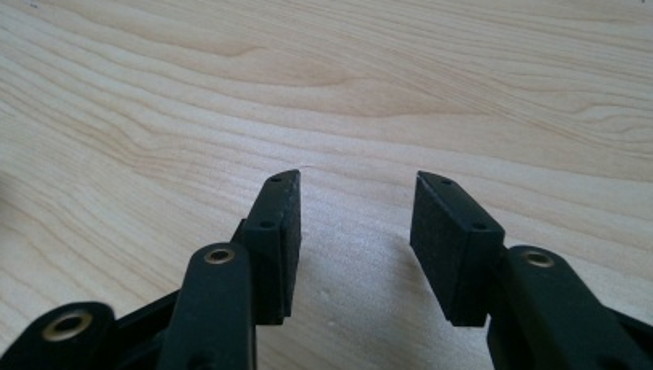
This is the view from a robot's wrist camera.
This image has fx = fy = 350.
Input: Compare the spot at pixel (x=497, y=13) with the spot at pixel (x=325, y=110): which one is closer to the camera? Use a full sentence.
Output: Of the spot at pixel (x=497, y=13) and the spot at pixel (x=325, y=110), the shallower in depth is the spot at pixel (x=325, y=110).
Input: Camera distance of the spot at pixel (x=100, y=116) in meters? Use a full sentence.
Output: The camera is separated from the spot at pixel (x=100, y=116) by 0.150 metres.
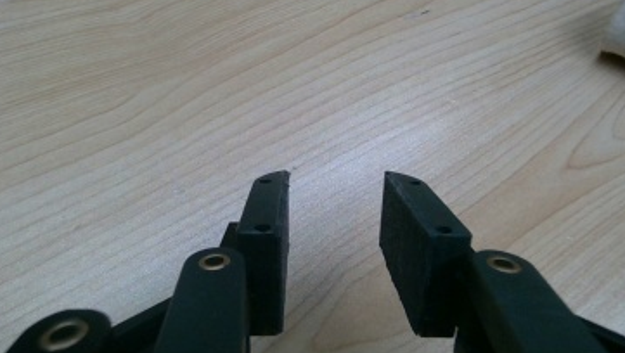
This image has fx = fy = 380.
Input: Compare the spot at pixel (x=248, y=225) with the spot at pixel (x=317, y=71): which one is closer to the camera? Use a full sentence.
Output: Of the spot at pixel (x=248, y=225) and the spot at pixel (x=317, y=71), the shallower in depth is the spot at pixel (x=248, y=225).
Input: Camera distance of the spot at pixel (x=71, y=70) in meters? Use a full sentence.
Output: The camera is separated from the spot at pixel (x=71, y=70) by 0.172 metres.
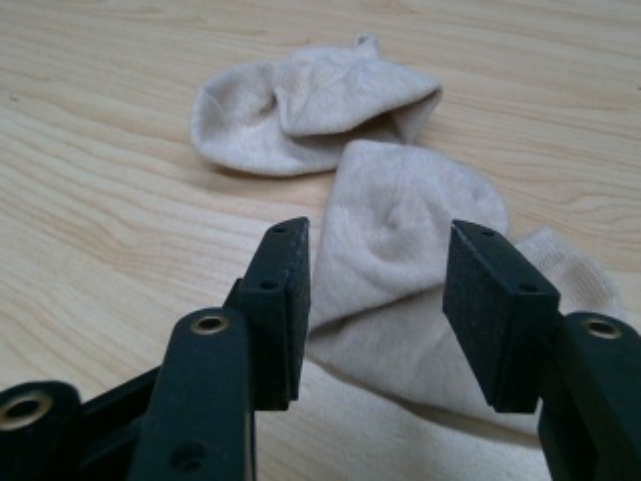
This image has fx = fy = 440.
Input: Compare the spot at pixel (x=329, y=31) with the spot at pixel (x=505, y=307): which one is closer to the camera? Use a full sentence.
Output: Of the spot at pixel (x=329, y=31) and the spot at pixel (x=505, y=307), the shallower in depth is the spot at pixel (x=505, y=307).
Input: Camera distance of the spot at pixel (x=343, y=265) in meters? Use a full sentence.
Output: The camera is separated from the spot at pixel (x=343, y=265) by 0.145 metres.
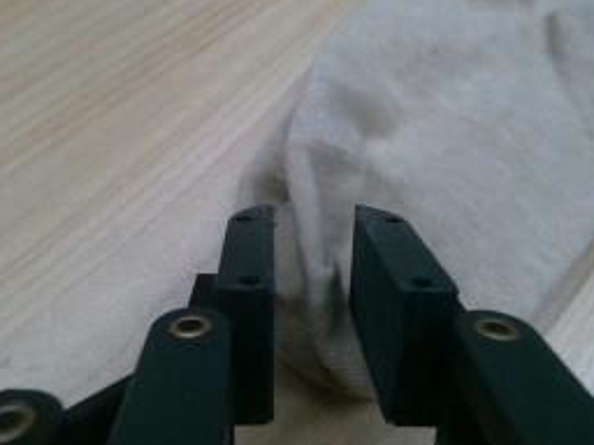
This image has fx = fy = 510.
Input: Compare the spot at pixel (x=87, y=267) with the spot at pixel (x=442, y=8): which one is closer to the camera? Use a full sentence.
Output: Of the spot at pixel (x=87, y=267) and the spot at pixel (x=442, y=8), the shallower in depth is the spot at pixel (x=87, y=267).
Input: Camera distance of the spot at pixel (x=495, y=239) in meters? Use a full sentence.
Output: The camera is separated from the spot at pixel (x=495, y=239) by 0.113 metres.
